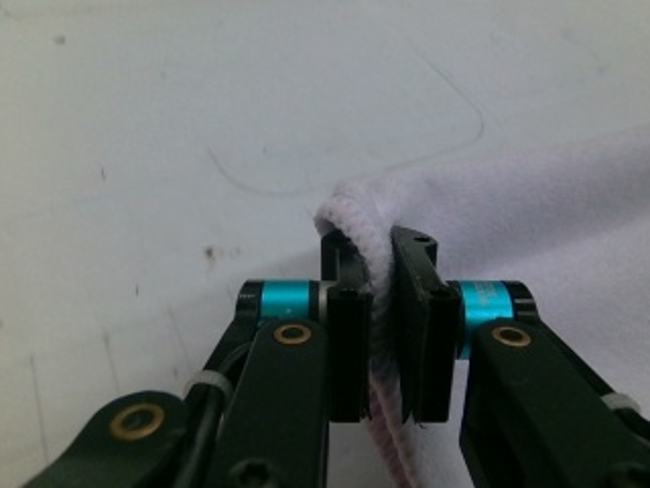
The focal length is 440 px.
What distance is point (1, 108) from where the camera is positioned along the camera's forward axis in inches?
7.30

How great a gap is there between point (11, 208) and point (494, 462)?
0.170 meters

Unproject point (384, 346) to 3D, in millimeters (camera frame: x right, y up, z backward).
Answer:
(13, -22, -96)

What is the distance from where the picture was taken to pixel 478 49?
281 millimetres

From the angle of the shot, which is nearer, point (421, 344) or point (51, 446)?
point (421, 344)

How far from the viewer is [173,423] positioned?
55 millimetres

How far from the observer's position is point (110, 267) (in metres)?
0.147

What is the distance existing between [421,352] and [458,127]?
6.85 inches

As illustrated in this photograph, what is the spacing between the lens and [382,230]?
4.54 inches

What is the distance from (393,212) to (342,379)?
0.065 m

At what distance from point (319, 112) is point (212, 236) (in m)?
0.091

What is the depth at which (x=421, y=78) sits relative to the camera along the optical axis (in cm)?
24.8

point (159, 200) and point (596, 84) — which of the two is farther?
point (596, 84)

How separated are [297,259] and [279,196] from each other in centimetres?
3.1

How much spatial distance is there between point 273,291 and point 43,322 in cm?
9.0

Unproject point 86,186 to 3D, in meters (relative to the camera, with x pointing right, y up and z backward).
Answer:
(-0.090, 0.022, -0.167)

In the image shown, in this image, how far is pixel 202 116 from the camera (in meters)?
0.201

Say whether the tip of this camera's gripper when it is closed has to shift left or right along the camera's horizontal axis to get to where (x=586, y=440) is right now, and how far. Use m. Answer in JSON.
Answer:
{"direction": "right", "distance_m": 0.018}

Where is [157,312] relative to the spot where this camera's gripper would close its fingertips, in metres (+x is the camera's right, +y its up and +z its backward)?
(-0.065, -0.015, -0.027)

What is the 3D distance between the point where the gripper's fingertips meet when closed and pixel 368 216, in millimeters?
15

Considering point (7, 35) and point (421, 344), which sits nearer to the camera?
point (421, 344)

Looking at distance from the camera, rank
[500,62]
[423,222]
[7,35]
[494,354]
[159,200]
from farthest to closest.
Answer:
[500,62]
[7,35]
[159,200]
[423,222]
[494,354]

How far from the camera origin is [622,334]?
6.47 inches

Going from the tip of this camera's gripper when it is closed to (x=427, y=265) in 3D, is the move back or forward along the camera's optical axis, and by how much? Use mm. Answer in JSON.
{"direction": "back", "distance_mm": 23}

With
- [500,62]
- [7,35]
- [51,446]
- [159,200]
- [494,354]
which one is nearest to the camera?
[494,354]

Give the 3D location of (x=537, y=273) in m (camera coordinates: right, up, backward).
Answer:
(0.084, -0.012, -0.172)

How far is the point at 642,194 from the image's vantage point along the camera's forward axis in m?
0.198
